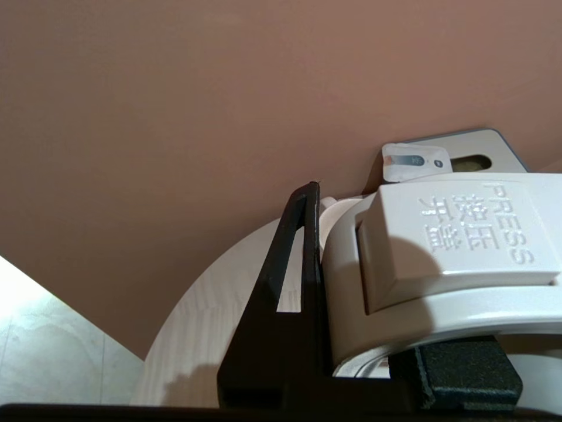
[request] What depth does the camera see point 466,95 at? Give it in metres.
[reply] Point 466,95 sits about 0.470 m away.
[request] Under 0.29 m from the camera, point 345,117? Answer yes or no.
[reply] no
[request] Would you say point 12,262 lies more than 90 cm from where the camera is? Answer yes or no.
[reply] no
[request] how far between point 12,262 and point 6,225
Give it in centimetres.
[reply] 8.4 cm or so.
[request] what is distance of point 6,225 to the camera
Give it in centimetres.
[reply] Its depth is about 49.1 cm.
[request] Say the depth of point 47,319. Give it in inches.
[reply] Maybe 53.8 in.
